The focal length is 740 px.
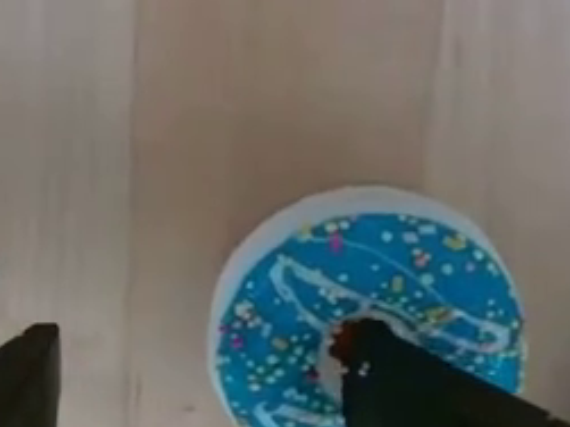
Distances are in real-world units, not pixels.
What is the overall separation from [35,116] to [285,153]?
0.04 m

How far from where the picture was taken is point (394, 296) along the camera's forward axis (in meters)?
0.11

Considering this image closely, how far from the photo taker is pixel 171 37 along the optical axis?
0.380 feet

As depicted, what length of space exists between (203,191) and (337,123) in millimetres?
24

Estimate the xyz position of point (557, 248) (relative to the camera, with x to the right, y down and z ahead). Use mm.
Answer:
(44, 6, 132)

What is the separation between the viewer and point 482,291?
0.361 ft

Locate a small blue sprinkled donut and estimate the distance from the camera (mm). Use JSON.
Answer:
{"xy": [425, 275], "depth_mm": 108}

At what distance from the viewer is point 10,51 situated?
113mm

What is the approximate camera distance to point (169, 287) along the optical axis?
4.99 inches

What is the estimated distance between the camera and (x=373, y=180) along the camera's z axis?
125 millimetres

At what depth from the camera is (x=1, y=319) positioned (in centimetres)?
12.5

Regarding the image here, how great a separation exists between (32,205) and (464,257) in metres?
0.07

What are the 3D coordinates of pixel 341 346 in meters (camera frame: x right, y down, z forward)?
(0.008, 0.019, 0.110)

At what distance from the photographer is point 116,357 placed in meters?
0.13

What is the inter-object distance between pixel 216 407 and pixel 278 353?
3.0cm
